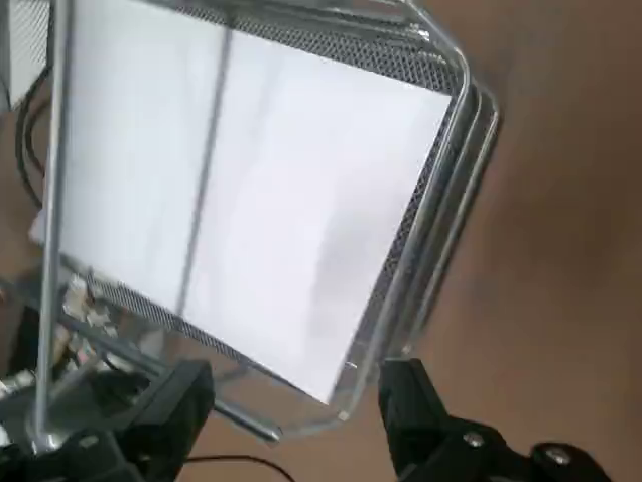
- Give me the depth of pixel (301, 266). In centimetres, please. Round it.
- Around 26 centimetres
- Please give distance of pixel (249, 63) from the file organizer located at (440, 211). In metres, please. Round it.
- Around 0.16 metres
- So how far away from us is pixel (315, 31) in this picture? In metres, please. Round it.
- Around 0.23 metres
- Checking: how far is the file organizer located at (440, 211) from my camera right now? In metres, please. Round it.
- Around 0.28 metres
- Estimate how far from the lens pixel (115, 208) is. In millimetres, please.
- Around 314 millimetres
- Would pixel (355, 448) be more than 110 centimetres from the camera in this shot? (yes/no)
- No
